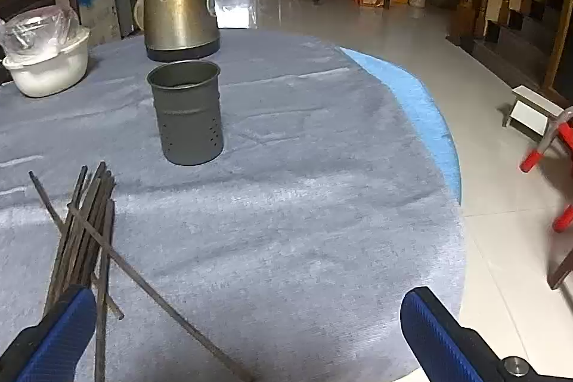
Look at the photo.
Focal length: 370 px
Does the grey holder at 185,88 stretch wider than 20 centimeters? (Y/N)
N.
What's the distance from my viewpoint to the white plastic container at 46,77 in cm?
57.1 centimeters.
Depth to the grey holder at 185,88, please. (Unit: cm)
35.4 centimeters.
